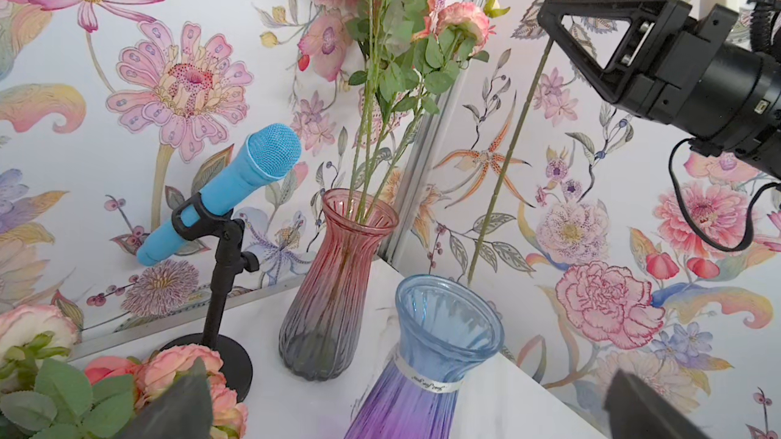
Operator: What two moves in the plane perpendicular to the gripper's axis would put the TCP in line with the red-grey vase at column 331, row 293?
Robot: left: 9.6 centimeters, then down: 26.6 centimeters
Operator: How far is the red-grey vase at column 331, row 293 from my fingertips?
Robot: approx. 42.7 centimeters
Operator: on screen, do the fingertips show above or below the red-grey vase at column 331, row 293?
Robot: below
